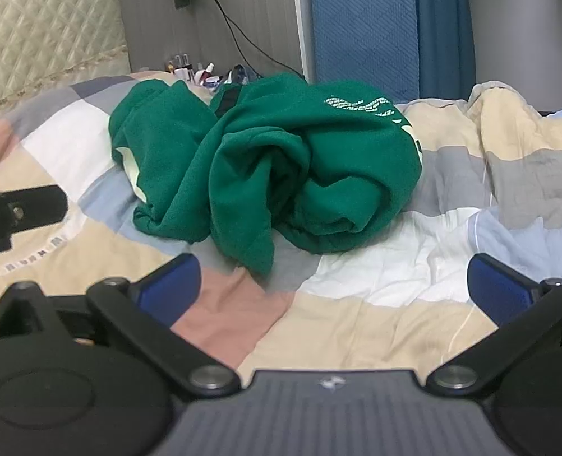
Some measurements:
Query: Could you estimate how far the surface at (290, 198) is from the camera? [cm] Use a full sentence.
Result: The estimated depth of the surface at (290, 198) from the camera is 46 cm.
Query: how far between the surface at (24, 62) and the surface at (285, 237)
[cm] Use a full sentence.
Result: A straight line from the surface at (24, 62) to the surface at (285, 237) would be 86 cm long.
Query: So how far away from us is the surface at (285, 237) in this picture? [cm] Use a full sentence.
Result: The z-distance from the camera to the surface at (285, 237) is 49 cm.
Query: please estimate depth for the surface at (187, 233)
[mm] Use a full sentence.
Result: In camera coordinates, the surface at (187, 233) has a depth of 515 mm.
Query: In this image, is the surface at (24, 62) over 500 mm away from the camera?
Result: Yes
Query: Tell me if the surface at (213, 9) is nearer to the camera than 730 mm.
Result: No
